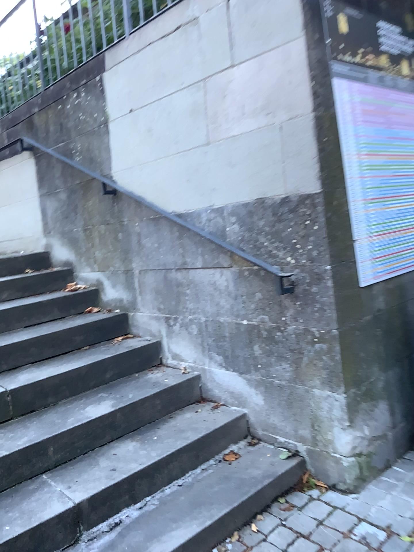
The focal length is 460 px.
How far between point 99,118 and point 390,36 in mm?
1812

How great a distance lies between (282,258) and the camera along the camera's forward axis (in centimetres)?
209

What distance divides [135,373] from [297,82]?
175 centimetres

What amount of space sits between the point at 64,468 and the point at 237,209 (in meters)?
1.40

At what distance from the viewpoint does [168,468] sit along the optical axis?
6.59ft

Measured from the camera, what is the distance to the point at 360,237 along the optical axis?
2.07 m

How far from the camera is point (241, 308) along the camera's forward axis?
2.30m

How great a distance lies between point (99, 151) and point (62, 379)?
5.08ft

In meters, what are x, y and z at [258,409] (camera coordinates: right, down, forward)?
(0.26, 0.69, 2.29)

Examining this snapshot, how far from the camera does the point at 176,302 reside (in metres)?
2.66

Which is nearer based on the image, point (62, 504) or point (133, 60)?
point (62, 504)

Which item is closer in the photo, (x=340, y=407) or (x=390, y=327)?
(x=340, y=407)

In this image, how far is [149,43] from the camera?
2.62 meters

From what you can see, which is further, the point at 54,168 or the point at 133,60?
the point at 54,168

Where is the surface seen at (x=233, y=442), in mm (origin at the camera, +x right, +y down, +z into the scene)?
(131, 840, 2250)

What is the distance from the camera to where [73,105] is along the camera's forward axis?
3271mm

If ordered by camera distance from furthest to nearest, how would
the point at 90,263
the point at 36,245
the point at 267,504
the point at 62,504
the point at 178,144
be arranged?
the point at 36,245, the point at 90,263, the point at 178,144, the point at 267,504, the point at 62,504

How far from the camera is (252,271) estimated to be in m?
2.23

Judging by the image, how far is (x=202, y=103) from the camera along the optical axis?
235 cm

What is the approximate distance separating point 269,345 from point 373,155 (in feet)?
3.33

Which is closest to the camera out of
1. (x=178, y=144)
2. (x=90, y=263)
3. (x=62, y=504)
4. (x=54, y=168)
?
(x=62, y=504)

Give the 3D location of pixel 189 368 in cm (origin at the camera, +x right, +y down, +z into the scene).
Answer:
(-9, 57, 264)

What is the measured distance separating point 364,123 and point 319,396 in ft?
4.13
